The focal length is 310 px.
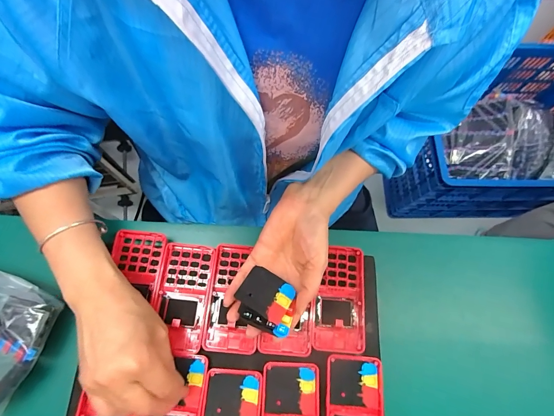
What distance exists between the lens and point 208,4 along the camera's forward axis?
0.21 m

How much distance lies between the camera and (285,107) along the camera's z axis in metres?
0.29

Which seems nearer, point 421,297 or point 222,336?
point 222,336

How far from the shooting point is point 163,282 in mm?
370

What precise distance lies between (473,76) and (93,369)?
0.46 meters

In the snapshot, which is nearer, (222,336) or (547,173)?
(222,336)

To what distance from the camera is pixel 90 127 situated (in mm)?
360

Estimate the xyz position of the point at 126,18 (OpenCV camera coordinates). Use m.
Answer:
(-0.117, -0.146, 0.234)

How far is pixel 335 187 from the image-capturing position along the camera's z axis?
1.189 feet

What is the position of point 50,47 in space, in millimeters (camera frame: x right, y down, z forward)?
(-174, -124, 233)

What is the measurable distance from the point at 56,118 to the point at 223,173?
0.19 m

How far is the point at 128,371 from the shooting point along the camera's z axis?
0.25m

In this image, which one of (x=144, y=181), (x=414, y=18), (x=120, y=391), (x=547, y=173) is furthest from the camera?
(x=547, y=173)

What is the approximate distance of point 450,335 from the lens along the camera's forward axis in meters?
0.99

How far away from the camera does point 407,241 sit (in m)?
1.22

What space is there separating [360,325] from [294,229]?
14.5 cm

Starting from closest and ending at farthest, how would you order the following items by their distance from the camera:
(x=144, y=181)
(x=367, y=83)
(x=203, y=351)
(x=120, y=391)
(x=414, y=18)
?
1. (x=414, y=18)
2. (x=367, y=83)
3. (x=120, y=391)
4. (x=203, y=351)
5. (x=144, y=181)

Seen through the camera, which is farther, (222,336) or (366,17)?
(222,336)

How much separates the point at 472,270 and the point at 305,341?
3.047 ft

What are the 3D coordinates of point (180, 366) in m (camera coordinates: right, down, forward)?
(-0.108, 0.176, 0.339)

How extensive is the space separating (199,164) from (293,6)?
196mm

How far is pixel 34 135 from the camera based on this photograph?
31.5cm

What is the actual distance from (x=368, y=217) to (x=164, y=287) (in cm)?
43.9
